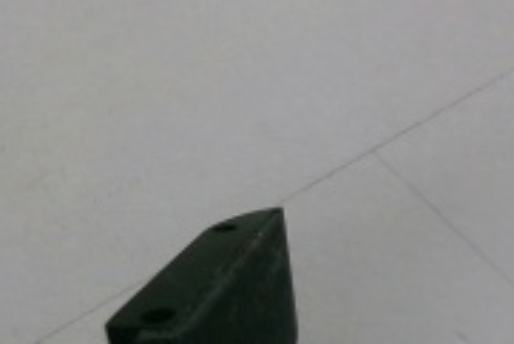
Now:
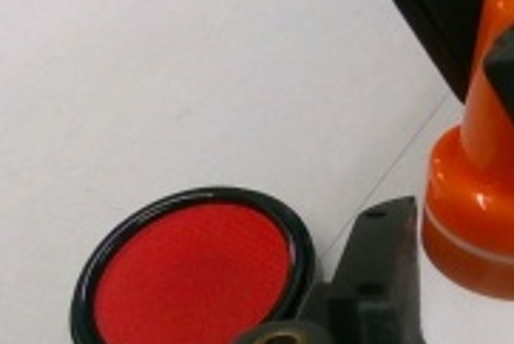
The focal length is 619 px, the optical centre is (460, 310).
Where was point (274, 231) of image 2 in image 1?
out of view
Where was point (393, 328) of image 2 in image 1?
on the gripper
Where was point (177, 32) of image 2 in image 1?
out of view
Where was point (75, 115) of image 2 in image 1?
out of view
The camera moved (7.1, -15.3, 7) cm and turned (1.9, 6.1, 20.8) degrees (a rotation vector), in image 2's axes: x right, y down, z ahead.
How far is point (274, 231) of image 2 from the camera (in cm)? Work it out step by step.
In image 1: out of view, so can't triangulate
Depth by eye: about 18.0 cm
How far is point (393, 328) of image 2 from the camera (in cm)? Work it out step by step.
In image 1: it moves with the camera, so can't triangulate
Depth by eye: about 6.5 cm
